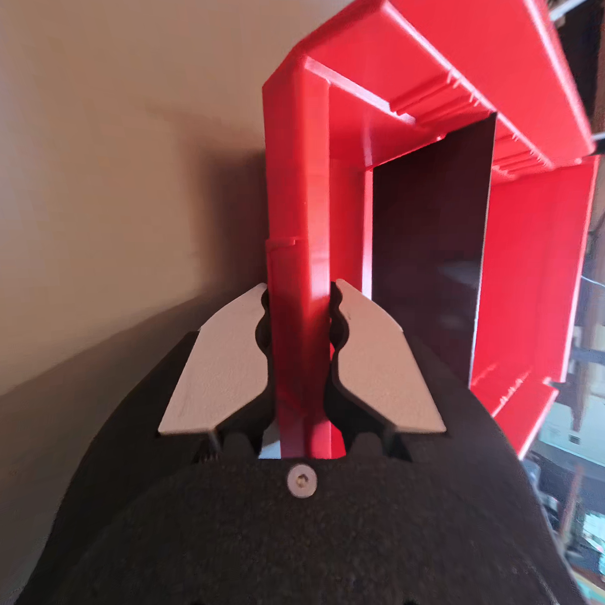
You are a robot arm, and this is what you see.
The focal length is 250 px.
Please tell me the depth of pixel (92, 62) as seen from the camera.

I'd estimate 4 inches.

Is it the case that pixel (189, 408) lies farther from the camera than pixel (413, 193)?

no

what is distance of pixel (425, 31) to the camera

3 inches.

